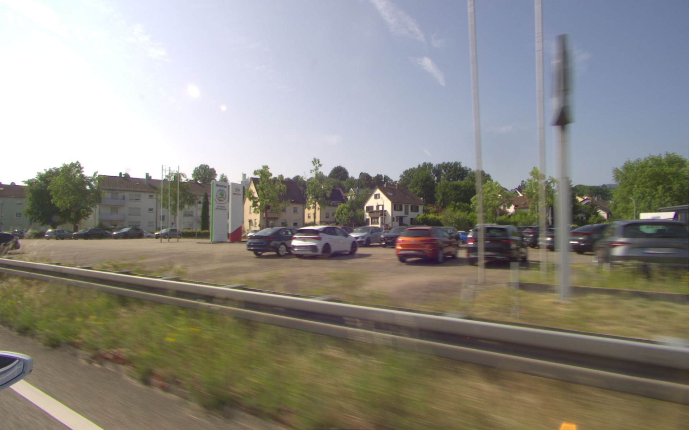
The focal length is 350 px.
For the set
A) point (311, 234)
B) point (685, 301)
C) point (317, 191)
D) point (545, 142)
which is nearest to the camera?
point (685, 301)

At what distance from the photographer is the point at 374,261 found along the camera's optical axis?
15262 mm

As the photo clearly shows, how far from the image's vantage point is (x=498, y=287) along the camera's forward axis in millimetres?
8594

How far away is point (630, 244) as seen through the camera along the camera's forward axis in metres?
8.14

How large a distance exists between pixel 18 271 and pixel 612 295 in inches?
470

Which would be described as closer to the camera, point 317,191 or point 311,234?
point 311,234

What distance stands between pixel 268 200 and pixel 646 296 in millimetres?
51840

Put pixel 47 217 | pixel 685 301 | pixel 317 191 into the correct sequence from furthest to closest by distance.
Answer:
1. pixel 47 217
2. pixel 317 191
3. pixel 685 301

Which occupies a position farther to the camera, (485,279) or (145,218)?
(145,218)

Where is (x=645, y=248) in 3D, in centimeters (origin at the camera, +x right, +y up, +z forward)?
(677, -59, 794)

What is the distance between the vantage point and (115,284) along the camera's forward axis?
5.20 meters

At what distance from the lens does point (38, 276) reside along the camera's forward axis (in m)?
6.54

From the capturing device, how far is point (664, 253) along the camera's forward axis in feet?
25.4

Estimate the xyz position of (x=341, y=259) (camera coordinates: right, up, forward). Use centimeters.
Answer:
(-15, -169, 1632)

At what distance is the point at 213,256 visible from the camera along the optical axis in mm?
19151

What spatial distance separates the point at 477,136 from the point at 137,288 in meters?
8.13

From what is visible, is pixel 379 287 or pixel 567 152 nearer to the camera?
pixel 567 152

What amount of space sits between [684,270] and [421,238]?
24.5 feet

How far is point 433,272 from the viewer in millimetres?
11609

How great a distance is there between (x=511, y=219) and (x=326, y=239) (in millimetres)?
73831

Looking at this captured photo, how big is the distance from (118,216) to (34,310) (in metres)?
74.3

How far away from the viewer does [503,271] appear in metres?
11.6

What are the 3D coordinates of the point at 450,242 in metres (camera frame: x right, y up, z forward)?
(4.56, -0.84, 15.16)
